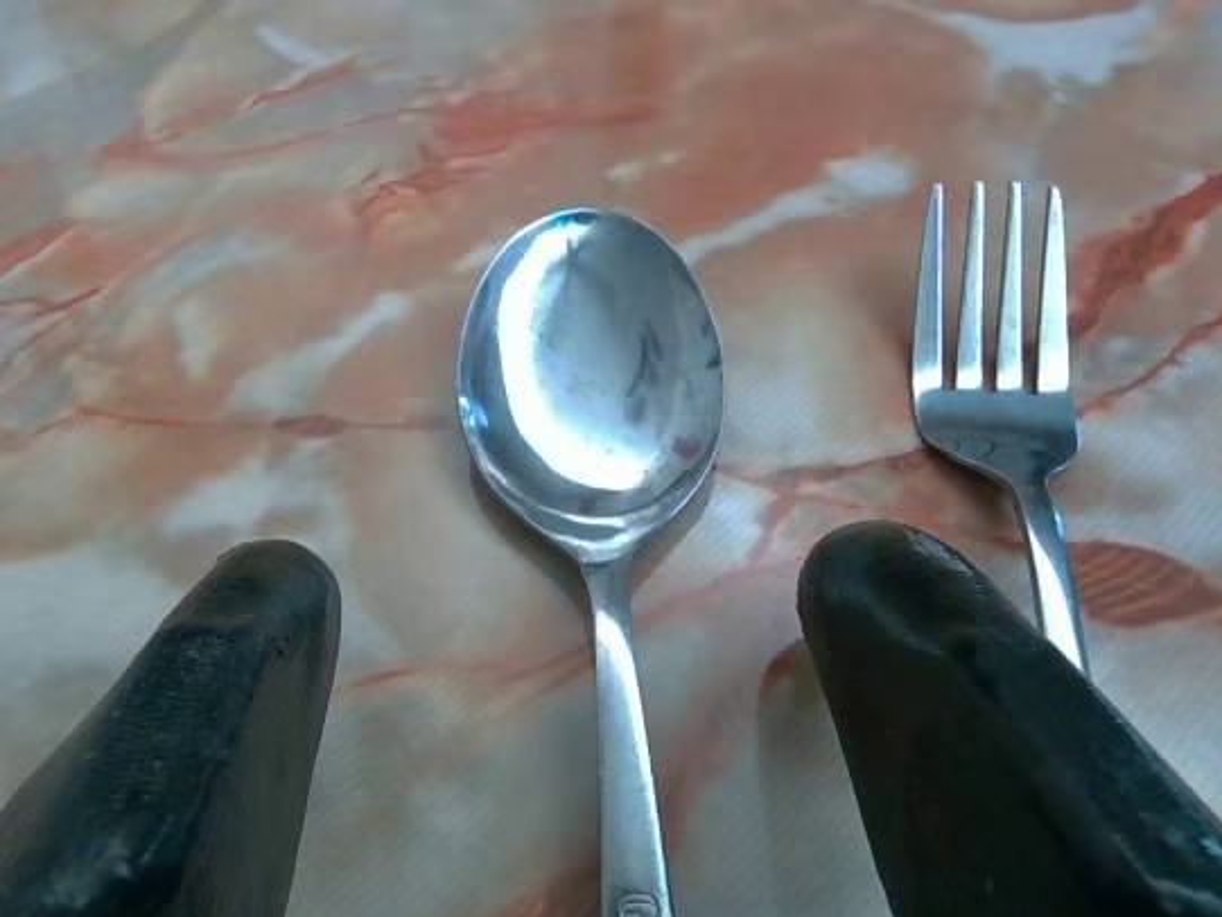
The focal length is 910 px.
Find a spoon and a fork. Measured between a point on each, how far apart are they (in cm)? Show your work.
Spoon: pixel (588, 367), depth ≈ 13.9 cm
Fork: pixel (1006, 423), depth ≈ 14.1 cm
Gap across the image ≈ 6.6 cm
Depth gap = 14.1 − 13.9 = 0.2 cm
Total distance = √(gap across the image² + depth gap²) = √(6.6² + 0.2²) = 6.6 cm
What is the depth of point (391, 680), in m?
0.129
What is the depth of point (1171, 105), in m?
0.189
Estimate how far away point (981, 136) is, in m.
0.188
